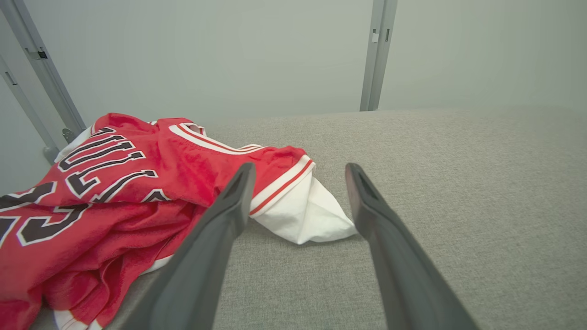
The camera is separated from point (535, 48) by 27 in.
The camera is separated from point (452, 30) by 24 in.
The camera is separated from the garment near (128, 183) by 7 in.
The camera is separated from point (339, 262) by 8 in.
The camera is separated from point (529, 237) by 8 in.
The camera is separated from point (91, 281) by 7 in.
